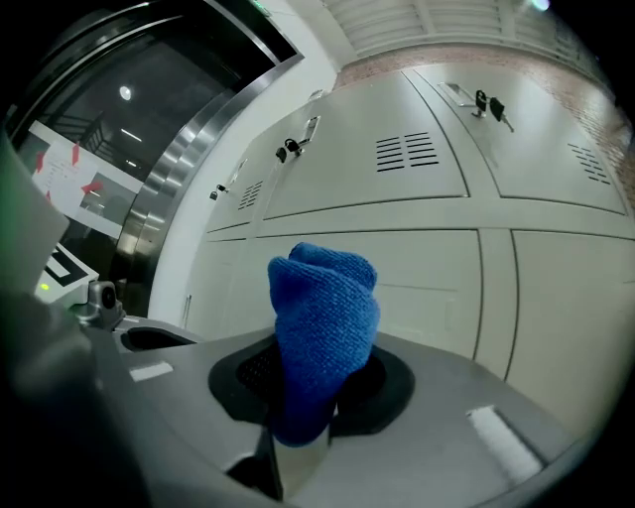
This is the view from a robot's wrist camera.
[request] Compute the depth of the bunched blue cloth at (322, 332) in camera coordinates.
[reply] 2.1 inches
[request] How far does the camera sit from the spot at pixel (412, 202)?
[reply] 4.7 inches
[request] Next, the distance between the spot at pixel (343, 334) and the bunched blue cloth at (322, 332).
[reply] 0.3 inches
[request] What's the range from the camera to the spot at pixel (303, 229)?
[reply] 7.0 inches
